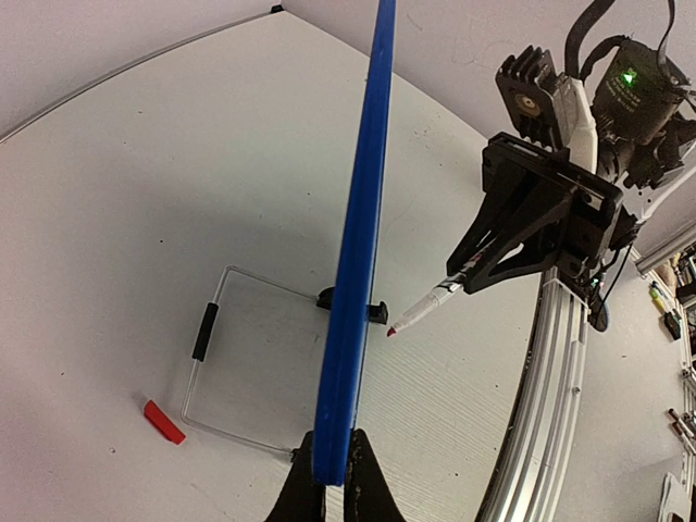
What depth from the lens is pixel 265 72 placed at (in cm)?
55.2

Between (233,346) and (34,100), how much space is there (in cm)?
44.3

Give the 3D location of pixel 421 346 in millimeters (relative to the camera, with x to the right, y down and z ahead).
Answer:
(90, 100, 389)

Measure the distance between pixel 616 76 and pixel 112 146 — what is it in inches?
19.67

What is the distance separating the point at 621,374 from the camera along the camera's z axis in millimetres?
488

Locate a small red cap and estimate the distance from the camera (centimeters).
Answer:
(164, 422), 25.8 centimeters

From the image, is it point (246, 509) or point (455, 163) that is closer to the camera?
point (246, 509)

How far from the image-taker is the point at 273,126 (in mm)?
487

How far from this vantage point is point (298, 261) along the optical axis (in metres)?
0.39

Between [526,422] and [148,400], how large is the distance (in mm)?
408

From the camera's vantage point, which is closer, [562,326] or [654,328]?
[562,326]

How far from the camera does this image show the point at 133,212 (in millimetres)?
348

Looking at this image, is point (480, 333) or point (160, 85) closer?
point (480, 333)

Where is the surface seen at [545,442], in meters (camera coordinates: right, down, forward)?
(0.253, 0.230, 0.365)

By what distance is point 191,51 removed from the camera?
1.714 feet

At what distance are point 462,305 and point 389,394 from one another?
0.16m

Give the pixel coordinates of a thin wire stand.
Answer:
[234,360]

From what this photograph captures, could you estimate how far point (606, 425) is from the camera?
42.0 cm

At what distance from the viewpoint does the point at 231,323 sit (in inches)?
12.99
